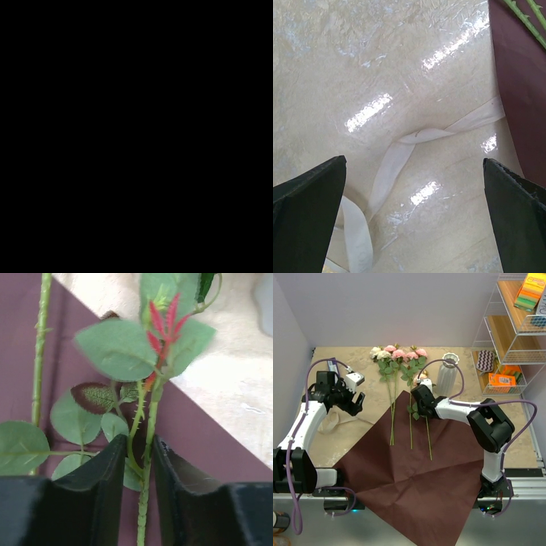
### Does the ray from the fingers go within 5.1 centimetres of the loose beige ribbon at (x=392, y=162)?
No.

### Distance from the jaw tips to the loose beige ribbon at (x=392, y=162) along the approach axis, in cm?
7.1 centimetres.

